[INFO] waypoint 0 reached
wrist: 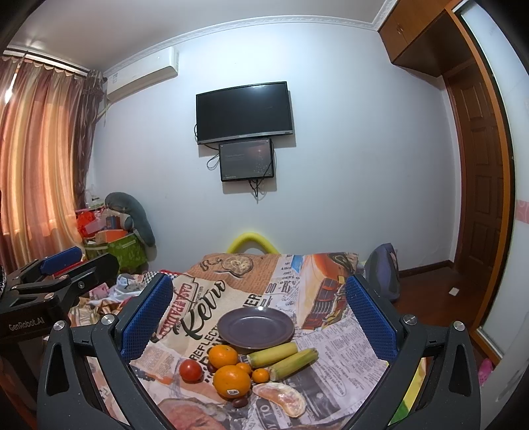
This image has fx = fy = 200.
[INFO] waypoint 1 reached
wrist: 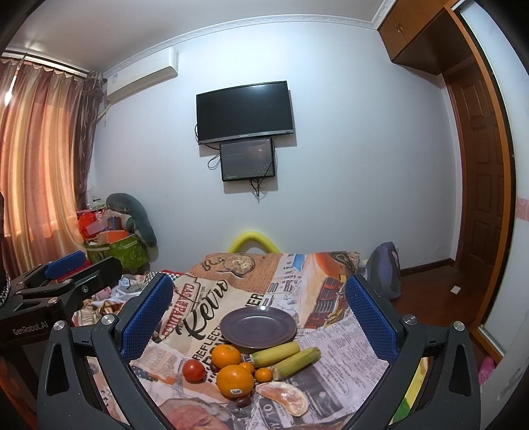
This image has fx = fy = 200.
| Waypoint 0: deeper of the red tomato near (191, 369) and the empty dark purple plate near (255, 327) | The empty dark purple plate |
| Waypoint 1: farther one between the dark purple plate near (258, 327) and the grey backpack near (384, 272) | The grey backpack |
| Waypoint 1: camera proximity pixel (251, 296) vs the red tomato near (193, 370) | The red tomato near (193, 370) |
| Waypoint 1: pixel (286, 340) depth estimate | 0.41 m |
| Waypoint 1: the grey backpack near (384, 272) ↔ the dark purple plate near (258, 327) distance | 1.25 m |
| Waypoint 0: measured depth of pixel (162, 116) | 1.52 m |
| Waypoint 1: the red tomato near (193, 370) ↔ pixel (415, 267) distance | 2.05 m |
